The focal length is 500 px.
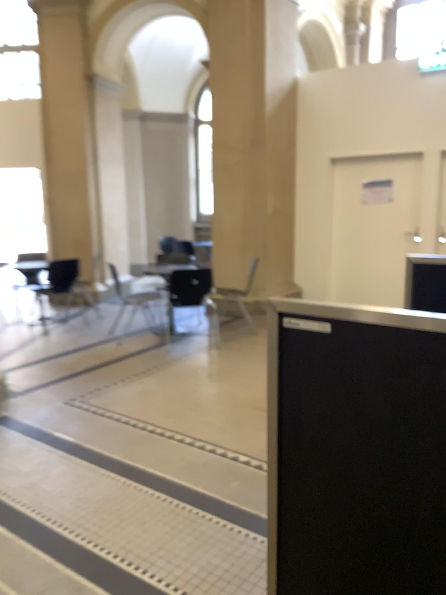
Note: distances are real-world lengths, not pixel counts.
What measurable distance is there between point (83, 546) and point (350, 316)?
5.47 feet

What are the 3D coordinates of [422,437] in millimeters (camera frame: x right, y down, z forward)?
(418, 297, 1060)

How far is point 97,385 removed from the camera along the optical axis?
4.00 meters

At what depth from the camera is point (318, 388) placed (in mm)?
1188

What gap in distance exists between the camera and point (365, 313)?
3.57ft

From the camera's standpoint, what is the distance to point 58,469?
2.73m

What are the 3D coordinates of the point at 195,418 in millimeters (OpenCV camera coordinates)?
(-192, 818, 3365)

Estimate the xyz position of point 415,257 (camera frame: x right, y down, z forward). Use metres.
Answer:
(0.82, -0.16, 2.16)

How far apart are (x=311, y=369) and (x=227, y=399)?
2559 millimetres

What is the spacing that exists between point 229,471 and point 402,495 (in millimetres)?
1675

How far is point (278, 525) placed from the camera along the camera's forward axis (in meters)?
1.31

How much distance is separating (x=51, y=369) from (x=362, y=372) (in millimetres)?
3701

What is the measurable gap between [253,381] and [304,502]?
2782 millimetres

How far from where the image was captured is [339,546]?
1.22 m

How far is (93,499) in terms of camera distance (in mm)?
2441

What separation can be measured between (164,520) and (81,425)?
3.96 feet

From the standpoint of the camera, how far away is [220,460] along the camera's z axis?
280 centimetres

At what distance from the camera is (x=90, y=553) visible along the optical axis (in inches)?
81.7
